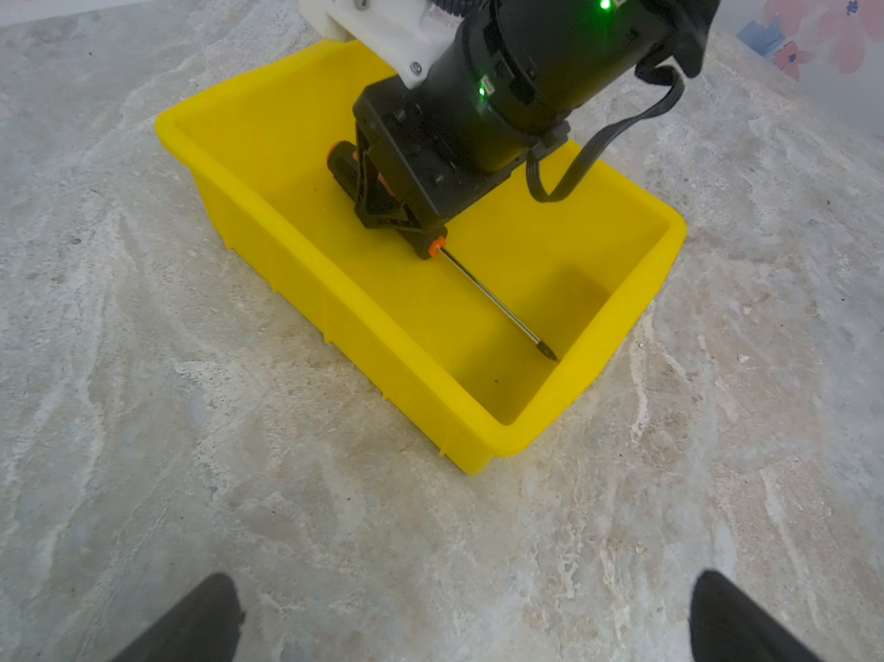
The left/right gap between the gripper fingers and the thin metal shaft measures 39 millimeters to the right.
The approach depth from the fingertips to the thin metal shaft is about 199 millimeters.
